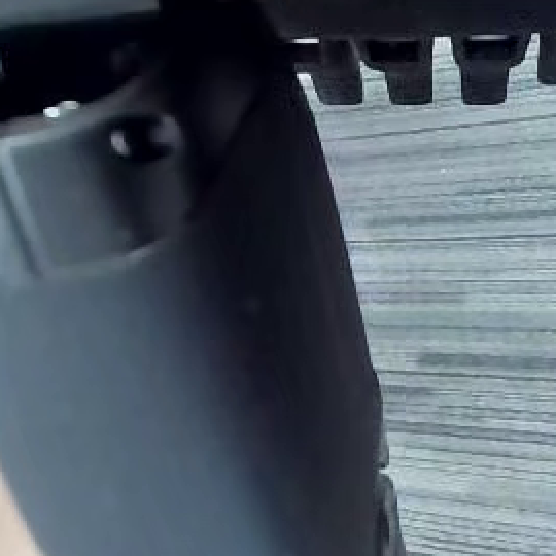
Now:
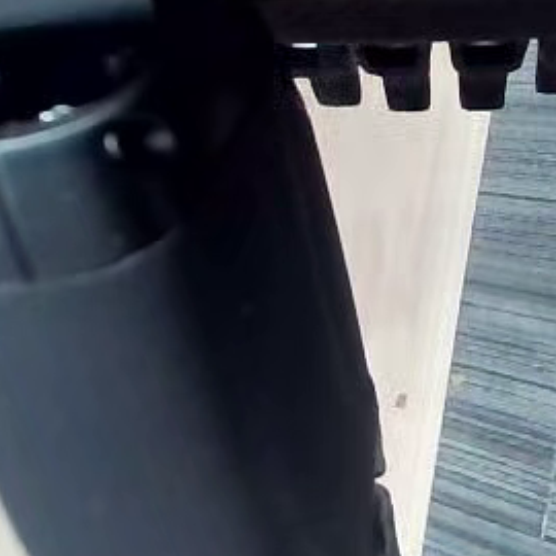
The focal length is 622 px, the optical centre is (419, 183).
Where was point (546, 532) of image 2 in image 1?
hidden
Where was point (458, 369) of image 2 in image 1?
hidden
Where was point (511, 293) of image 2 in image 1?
hidden
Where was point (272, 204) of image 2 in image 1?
on the gripper
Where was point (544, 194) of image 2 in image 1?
hidden
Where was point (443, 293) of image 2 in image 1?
hidden
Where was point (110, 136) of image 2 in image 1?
on the gripper
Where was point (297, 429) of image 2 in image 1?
on the gripper
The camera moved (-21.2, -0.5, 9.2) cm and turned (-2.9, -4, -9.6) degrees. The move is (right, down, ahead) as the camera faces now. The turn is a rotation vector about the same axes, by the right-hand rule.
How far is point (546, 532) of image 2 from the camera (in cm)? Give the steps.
Match in image 1: hidden, so can't triangulate
Estimated depth ~ 59.0 cm
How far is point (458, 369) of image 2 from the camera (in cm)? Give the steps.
Match in image 1: hidden, so can't triangulate
Estimated depth ~ 64.2 cm
